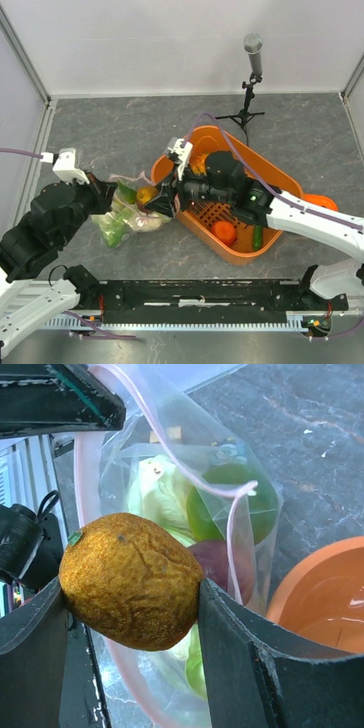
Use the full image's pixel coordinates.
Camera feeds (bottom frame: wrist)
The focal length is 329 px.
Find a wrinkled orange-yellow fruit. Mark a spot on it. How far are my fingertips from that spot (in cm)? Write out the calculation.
Where the fingertips would meet: at (135, 584), depth: about 15.0 cm
Wrinkled orange-yellow fruit: at (130, 580), depth: about 12.0 cm
Forward = object depth - fingertip depth = 12.0 - 15.0 = -3.0 cm
Right of the fingertips: about -0.1 cm
Down from the fingertips: about -0.5 cm
Straight-line distance = sqrt(forward^2 + right^2 + down^2) = sqrt((-3.0)^2 + (-0.1)^2 + (-0.5)^2) = 3.0 cm
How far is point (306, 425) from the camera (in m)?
0.46
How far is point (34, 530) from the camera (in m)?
0.39
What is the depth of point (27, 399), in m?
0.15
